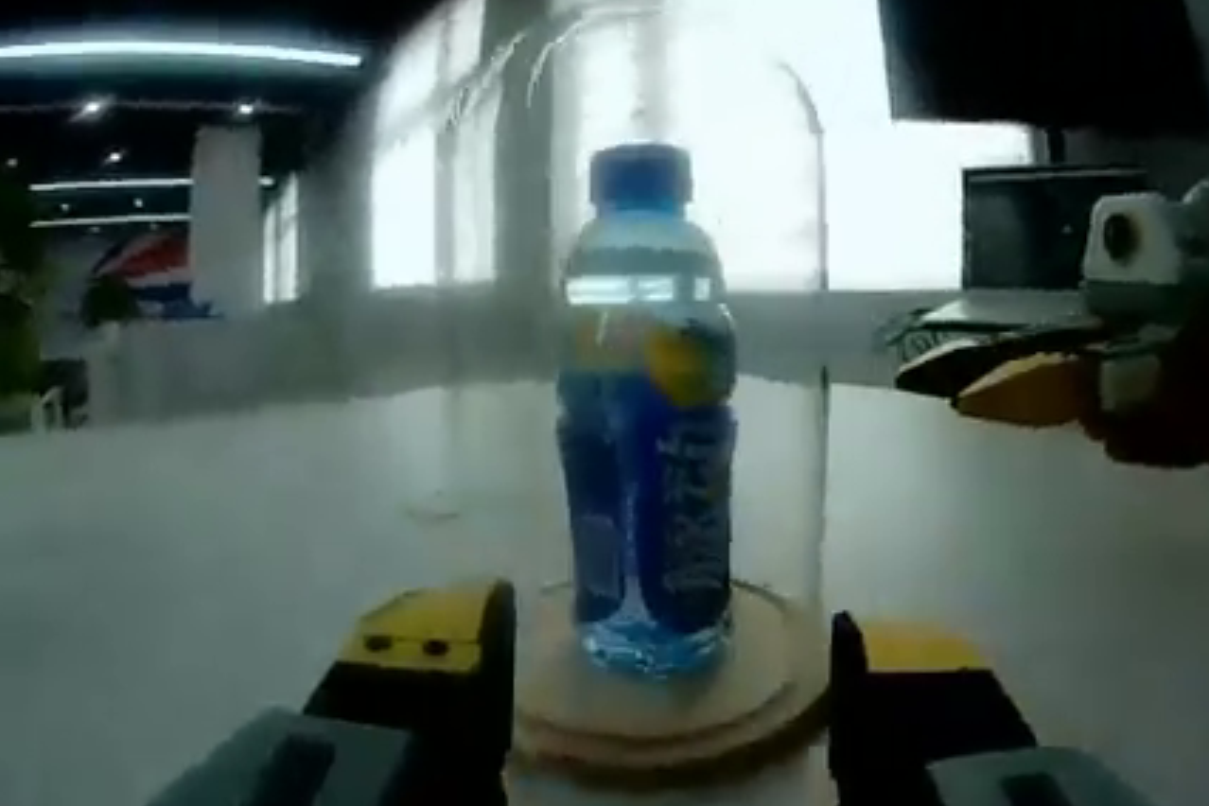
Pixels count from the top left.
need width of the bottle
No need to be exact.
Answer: The bottle has a width of 6 centimeters.
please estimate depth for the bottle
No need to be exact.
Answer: The estimated depth of the bottle from the camera is 20 centimeters.
